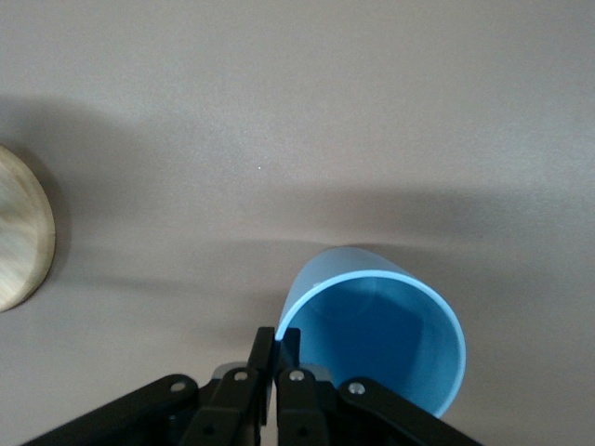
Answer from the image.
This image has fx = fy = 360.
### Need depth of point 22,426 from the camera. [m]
Somewhere near 0.280 m.

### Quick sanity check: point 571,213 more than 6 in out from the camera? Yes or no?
yes

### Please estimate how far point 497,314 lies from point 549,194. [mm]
My estimate is 88 mm.

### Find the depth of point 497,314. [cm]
Around 24.8 cm.

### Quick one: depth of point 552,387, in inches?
Approximately 10.0 in.

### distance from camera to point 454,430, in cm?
Point 454,430 sits about 9.4 cm away.

